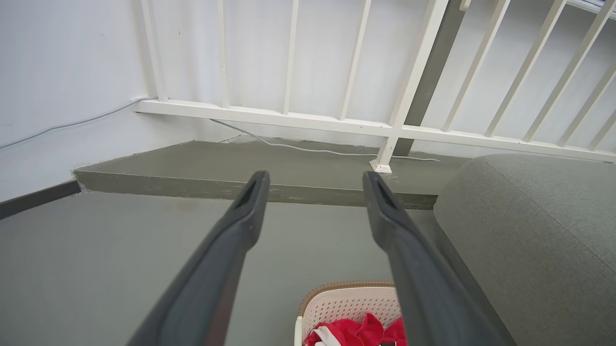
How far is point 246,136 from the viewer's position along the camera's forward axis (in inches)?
39.19

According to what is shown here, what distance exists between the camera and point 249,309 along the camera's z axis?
504mm

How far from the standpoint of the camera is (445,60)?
0.89 meters

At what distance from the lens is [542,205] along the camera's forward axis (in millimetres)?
426

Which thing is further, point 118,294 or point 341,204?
point 341,204

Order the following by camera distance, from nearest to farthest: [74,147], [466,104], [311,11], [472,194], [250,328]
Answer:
1. [250,328]
2. [472,194]
3. [74,147]
4. [311,11]
5. [466,104]

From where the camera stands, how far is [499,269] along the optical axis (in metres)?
0.46

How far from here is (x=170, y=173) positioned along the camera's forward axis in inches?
28.65

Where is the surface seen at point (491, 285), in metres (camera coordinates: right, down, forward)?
(0.382, 0.252, 0.475)

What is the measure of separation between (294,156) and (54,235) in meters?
0.73

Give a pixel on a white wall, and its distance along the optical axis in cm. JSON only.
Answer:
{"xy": [58, 72], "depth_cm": 54.4}

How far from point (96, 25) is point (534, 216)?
3.470 ft

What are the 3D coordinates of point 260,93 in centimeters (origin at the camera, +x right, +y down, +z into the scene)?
(-19.3, -29.3, 96.8)

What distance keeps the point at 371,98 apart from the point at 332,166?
0.37 metres

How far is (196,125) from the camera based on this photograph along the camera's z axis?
0.90m

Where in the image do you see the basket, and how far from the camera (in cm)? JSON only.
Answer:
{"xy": [344, 304], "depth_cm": 45.5}

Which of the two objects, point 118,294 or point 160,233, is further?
point 160,233

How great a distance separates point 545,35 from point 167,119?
4.076 feet

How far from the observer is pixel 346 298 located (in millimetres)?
446
